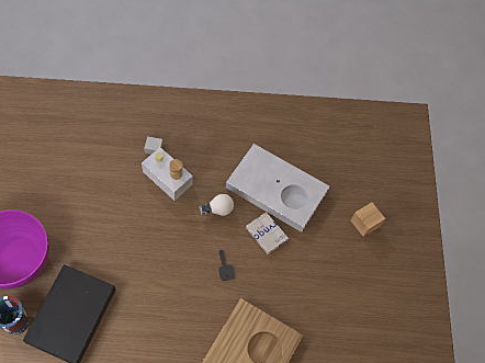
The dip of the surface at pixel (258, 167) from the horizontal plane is 0°.
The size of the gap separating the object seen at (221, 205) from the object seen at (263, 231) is 1.3 inches.
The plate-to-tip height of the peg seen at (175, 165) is 1.2 inches.
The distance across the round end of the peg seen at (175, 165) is 0.8 inches.
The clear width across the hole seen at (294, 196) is 1.8 inches.
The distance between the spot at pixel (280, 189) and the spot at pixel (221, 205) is 4.2 inches.
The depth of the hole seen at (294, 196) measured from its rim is 0.4 inches.
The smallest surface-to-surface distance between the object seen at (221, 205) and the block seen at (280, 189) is 0.7 inches.
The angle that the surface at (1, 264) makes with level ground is 0°.
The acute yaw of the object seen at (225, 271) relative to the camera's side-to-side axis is 76°.
